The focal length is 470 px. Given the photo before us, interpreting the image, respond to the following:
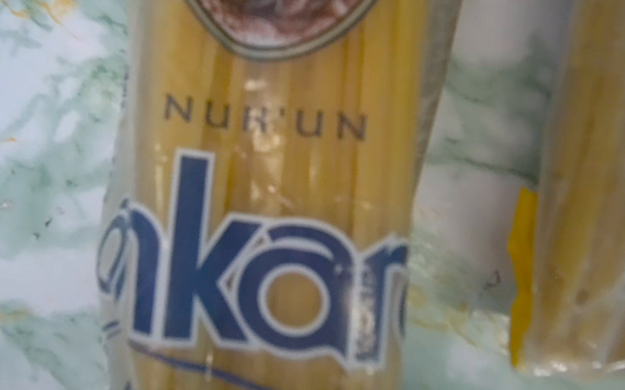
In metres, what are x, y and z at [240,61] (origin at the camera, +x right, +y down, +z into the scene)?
(-0.010, -0.017, 0.061)

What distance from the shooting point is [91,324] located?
0.11 m

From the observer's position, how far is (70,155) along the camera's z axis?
0.352 ft

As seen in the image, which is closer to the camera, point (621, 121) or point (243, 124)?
point (243, 124)

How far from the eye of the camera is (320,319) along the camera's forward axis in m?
0.06

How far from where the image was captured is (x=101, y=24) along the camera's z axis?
106 mm

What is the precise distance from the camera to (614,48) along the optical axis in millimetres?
84

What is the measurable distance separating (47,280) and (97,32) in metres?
0.06

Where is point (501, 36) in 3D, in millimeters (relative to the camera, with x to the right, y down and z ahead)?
(40, -33, 110)

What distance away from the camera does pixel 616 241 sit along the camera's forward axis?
0.271ft

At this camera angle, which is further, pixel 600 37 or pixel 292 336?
pixel 600 37

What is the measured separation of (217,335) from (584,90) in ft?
0.23

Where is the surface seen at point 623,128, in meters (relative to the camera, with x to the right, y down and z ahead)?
(0.048, -0.010, 0.082)

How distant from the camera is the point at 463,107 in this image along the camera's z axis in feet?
0.36

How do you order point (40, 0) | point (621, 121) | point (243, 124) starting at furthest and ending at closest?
point (40, 0)
point (621, 121)
point (243, 124)

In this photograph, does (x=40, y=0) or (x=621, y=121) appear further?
(x=40, y=0)

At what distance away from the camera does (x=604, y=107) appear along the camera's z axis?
84 mm

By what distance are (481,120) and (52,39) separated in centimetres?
10.3

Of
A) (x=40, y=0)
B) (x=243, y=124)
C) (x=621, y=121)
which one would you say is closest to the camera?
(x=243, y=124)

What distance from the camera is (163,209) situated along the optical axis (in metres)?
0.06

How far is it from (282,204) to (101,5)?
0.08m

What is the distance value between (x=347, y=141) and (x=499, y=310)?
0.224 ft
